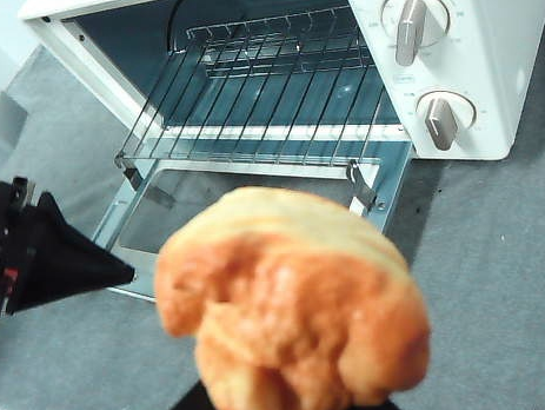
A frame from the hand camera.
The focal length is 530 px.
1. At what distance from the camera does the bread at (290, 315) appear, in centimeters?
Looks like 7.8 cm.
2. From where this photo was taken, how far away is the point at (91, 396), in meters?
Somewhere near 0.452 m.
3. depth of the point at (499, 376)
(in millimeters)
314 mm from the camera.
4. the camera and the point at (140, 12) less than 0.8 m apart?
yes
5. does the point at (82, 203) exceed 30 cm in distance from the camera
yes
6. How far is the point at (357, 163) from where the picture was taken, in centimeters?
Somewhere near 41.1 cm.
